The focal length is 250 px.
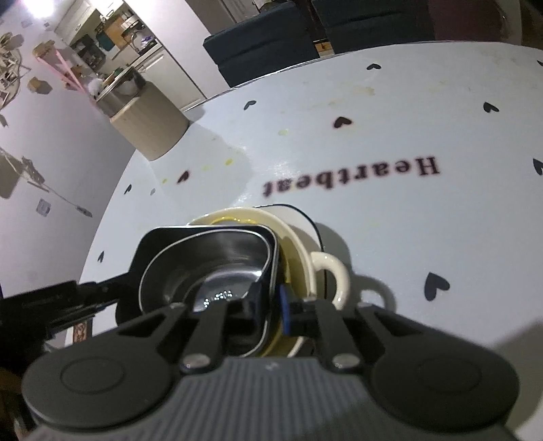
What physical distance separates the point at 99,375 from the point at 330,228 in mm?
252

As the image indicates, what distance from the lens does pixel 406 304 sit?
197 mm

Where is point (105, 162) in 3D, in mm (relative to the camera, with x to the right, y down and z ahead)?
(-816, -339, 977)

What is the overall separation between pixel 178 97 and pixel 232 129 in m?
2.25

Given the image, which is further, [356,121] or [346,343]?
[356,121]

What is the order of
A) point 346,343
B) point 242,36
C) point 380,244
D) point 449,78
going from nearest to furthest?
point 346,343 < point 380,244 < point 449,78 < point 242,36

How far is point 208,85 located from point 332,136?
7.096 feet

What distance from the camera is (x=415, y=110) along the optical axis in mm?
294

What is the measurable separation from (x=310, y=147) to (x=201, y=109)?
40.7 centimetres

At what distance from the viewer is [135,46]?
1666mm

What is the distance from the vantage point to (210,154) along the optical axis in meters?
0.45

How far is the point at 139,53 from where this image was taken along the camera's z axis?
1.70 m

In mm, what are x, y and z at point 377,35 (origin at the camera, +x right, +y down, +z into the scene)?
(326, -620, 554)

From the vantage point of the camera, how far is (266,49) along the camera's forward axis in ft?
2.25

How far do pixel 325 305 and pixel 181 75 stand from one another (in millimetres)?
2533

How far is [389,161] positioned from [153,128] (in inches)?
19.79

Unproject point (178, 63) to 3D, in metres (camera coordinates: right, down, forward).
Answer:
(-0.860, -1.527, 1.765)

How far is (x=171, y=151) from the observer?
547mm

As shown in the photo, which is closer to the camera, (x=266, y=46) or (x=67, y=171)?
(x=266, y=46)

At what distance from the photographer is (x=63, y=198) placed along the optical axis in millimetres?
785

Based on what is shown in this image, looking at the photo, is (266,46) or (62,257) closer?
(266,46)

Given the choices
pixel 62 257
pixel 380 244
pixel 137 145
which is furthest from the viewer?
pixel 62 257

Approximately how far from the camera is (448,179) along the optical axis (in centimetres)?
23.0
